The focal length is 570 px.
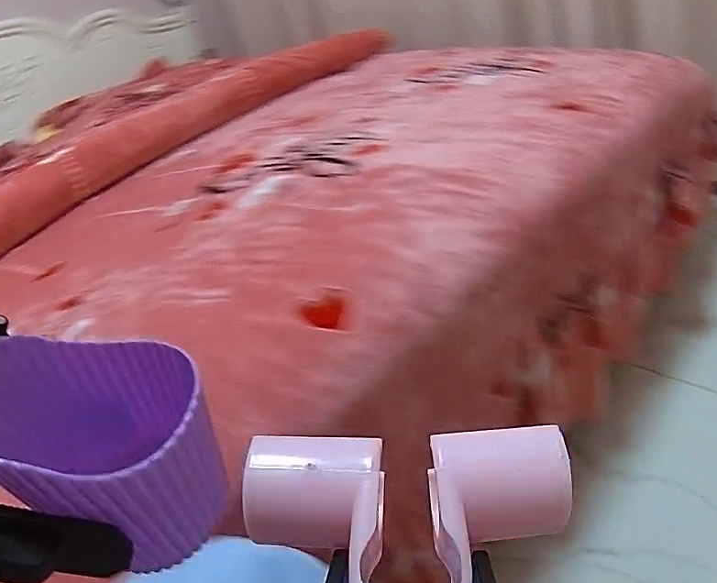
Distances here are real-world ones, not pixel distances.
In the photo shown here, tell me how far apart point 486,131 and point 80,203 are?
0.893 meters

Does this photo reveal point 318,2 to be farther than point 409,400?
Yes

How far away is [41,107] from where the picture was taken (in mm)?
2039

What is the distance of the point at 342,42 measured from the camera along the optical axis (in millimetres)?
1665

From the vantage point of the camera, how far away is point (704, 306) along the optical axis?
1.125m

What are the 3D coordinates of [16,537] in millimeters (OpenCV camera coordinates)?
(-90, 56, 116)

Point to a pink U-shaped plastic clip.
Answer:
(503, 484)

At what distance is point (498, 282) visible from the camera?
1.765ft

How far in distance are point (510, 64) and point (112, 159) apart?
90.5 cm

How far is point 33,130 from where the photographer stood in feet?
6.663

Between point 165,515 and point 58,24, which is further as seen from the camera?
point 58,24

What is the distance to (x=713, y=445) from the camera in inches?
31.77

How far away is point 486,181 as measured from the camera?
23.86 inches

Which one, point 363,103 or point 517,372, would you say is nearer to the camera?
point 517,372

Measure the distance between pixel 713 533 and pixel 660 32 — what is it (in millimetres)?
1414

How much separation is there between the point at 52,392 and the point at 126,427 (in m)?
0.031

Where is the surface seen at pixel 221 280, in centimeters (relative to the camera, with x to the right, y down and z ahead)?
(-13.0, -1.4, 53.2)

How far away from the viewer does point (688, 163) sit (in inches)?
39.96
